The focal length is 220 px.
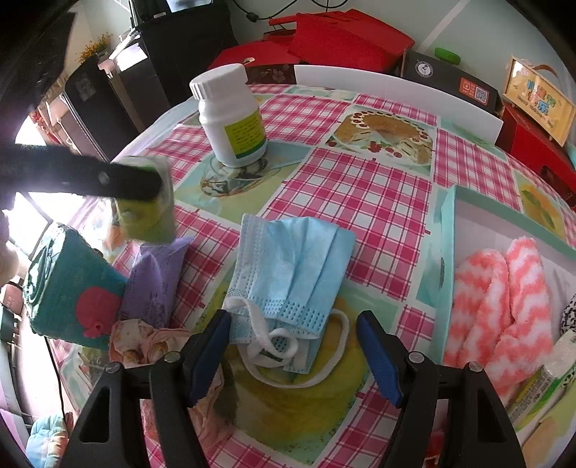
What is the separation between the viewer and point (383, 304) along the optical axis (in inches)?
4.97

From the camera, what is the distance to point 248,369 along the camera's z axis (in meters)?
0.117

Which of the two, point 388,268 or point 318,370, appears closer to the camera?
point 318,370

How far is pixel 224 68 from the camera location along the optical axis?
0.447 feet

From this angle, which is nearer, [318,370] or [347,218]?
[318,370]

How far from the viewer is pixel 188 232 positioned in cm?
17.6

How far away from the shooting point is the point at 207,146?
245 millimetres

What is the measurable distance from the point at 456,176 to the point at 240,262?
0.220 m

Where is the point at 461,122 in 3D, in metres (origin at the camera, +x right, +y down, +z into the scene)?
(0.281, -0.218, 0.237)

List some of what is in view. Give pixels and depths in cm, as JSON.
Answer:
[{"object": "mask", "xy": [291, 266], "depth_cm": 10.9}, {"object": "tray", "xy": [446, 230], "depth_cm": 12.6}]

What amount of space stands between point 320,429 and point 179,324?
116mm

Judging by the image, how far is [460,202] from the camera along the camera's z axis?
5.26 inches

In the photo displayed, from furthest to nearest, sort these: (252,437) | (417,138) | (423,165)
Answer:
(417,138) > (423,165) > (252,437)

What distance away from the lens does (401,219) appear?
0.509 ft

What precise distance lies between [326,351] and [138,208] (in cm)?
13.8

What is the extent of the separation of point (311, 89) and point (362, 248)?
299 millimetres

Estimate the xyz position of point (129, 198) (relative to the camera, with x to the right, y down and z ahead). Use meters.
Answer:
(-0.089, -0.030, 0.094)

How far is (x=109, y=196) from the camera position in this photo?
0.082 metres
